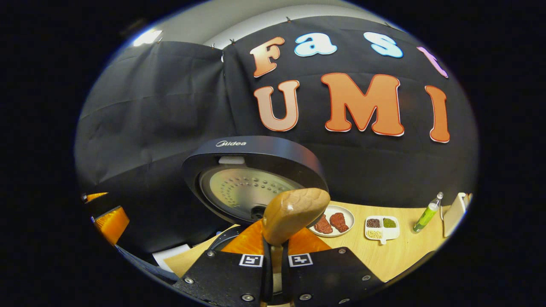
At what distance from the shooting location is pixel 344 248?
6.3cm

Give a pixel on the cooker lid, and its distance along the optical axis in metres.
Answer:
(251, 183), 0.173 metres

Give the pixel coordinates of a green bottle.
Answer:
[424, 215]

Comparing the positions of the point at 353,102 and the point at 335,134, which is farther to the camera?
the point at 335,134

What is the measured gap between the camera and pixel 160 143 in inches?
26.46

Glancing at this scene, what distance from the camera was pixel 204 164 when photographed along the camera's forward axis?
0.136m

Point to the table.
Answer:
[405,251]

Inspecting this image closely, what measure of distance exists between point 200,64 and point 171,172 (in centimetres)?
96.1

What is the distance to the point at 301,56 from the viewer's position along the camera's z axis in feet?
1.745

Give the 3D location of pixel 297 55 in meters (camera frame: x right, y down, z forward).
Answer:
(0.127, -0.625, 0.541)

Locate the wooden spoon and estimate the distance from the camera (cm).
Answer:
(294, 213), 7.2 cm

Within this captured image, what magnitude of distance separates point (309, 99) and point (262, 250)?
68.3 cm

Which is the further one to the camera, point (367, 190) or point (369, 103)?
point (367, 190)

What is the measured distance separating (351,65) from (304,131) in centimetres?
47.0

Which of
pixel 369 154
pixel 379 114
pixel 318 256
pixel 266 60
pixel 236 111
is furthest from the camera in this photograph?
pixel 236 111

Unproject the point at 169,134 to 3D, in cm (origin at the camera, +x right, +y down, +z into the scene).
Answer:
(-71.5, -16.9, 73.1)

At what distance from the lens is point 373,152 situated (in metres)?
0.496

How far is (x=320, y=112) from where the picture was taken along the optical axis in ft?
1.954

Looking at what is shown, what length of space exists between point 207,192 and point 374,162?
0.647 m

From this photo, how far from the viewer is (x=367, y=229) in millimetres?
358

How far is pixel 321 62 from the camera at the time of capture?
1.619 ft
